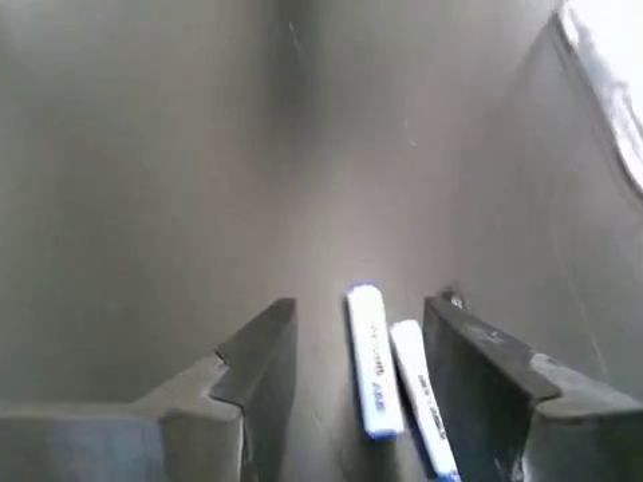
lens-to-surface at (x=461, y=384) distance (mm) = 84
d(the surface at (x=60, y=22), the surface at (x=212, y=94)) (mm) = 79
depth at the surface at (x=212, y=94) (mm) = 182
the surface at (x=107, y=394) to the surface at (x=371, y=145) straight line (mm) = 130
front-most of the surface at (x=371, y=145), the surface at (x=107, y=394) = surface at (x=107, y=394)
